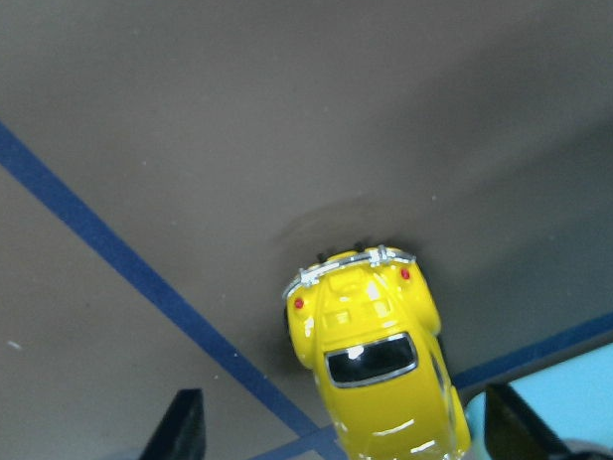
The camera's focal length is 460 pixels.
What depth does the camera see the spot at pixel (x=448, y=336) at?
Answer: 0.173 m.
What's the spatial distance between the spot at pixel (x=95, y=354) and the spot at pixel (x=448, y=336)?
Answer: 0.131 m.
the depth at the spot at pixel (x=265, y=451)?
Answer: 0.207 m.
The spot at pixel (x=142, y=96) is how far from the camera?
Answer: 0.122 m.
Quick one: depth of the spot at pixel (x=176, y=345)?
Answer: 0.170 m.
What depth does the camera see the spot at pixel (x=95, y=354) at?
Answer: 0.171 m.
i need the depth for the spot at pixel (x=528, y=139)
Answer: 0.132 m.
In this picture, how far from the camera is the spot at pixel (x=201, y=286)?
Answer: 0.156 m.
